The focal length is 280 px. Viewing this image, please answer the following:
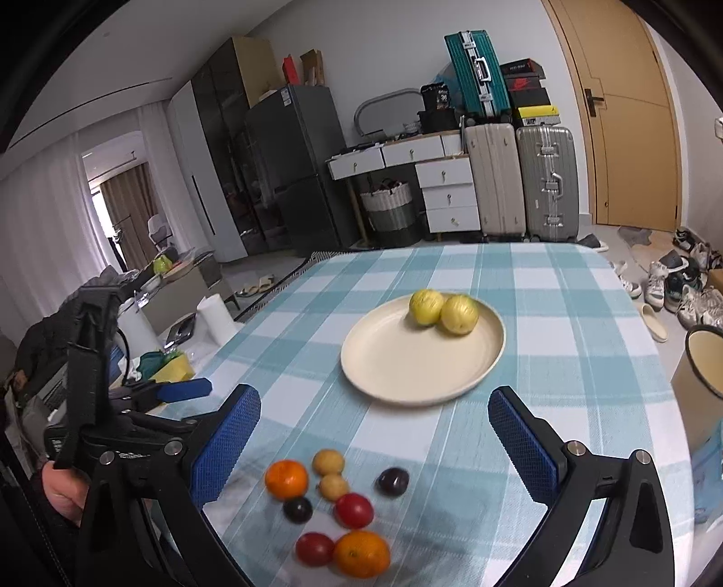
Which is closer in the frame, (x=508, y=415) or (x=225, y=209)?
(x=508, y=415)

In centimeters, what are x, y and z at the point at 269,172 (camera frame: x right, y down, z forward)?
(-104.8, -139.3, 235.8)

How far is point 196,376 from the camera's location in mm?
421

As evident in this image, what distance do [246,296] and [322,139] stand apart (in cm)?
155.2

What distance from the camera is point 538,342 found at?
301mm

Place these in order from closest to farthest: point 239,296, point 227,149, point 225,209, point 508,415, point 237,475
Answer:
point 508,415 < point 237,475 < point 239,296 < point 227,149 < point 225,209

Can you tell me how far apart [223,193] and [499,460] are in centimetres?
366.5

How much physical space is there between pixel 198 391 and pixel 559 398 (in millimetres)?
363

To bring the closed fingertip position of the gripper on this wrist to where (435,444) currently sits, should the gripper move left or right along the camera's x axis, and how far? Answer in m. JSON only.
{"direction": "right", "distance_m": 0.055}

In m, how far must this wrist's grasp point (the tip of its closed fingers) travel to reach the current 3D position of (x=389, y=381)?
0.191

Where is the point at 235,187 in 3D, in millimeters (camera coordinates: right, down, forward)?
(-1686, -1512, 2803)

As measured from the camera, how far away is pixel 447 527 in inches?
6.42

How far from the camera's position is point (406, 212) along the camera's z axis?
2038 millimetres

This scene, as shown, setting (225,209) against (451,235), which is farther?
(225,209)

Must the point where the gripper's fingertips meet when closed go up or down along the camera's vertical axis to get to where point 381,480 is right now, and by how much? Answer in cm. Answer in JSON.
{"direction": "down", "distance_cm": 10.1}

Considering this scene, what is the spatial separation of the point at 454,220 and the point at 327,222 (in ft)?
3.629

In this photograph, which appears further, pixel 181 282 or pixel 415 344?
pixel 181 282

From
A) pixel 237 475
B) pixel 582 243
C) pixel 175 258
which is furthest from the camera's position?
pixel 175 258

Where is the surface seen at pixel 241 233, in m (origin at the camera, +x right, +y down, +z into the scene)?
(-1.695, -1.006, 3.144)

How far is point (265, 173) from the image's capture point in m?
2.434

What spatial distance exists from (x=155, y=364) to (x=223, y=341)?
0.213 m

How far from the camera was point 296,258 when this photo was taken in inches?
113.36

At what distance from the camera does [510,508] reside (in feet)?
0.524

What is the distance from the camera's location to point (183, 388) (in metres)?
0.214

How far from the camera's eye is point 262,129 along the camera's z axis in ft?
6.786

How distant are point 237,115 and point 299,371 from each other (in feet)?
10.585

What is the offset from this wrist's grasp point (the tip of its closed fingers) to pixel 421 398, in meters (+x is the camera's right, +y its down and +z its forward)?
(0.044, 0.047, 0.129)
